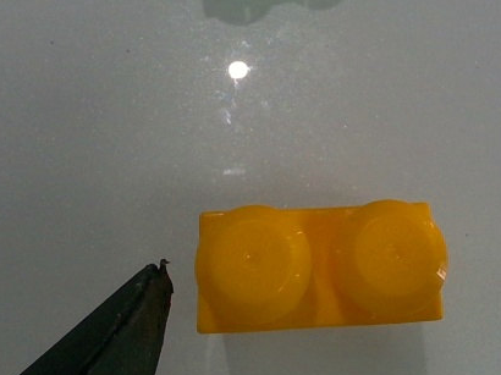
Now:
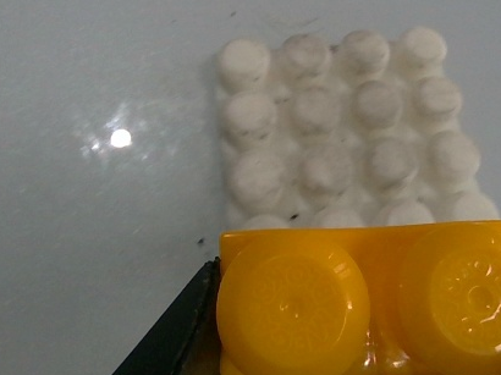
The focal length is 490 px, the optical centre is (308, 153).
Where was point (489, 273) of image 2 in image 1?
moved
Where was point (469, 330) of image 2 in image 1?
moved
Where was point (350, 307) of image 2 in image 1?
moved
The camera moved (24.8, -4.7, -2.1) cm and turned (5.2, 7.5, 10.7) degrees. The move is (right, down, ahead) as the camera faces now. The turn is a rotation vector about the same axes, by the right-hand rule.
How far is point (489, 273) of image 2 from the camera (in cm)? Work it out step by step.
Same point in image 1: it moved, so can't triangulate
Estimated depth ≈ 8.1 cm
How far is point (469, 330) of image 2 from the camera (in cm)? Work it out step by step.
Same point in image 1: it moved, so can't triangulate
Estimated depth ≈ 7.7 cm
